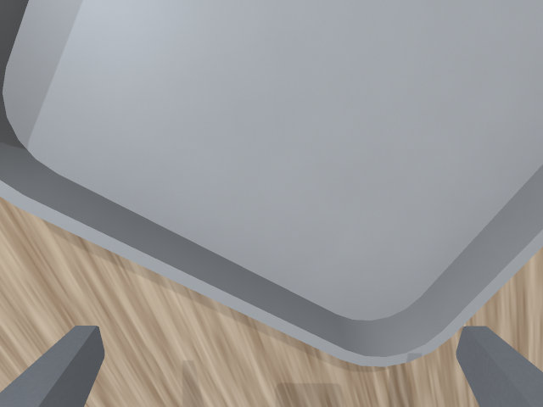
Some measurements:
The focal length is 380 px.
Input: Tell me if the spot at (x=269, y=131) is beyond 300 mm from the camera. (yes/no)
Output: no
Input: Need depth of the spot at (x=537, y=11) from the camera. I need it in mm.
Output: 142
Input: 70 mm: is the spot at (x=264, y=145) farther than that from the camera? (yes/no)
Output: yes
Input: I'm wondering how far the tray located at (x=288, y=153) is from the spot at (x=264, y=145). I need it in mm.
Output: 11
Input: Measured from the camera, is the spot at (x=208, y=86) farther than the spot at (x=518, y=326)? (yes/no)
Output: no
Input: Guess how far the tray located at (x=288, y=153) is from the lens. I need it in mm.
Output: 161
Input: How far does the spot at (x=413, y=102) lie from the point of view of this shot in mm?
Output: 154
